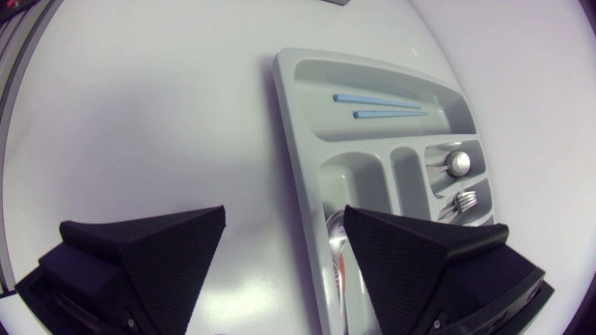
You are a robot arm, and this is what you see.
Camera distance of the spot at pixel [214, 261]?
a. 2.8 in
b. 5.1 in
b
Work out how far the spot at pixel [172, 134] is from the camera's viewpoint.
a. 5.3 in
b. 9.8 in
a
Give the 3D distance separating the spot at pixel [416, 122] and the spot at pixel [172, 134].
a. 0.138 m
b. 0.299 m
b
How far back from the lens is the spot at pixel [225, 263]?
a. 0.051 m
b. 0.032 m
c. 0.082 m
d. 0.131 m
d
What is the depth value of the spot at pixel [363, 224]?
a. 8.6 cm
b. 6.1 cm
a
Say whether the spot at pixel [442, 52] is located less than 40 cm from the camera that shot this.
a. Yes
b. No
b
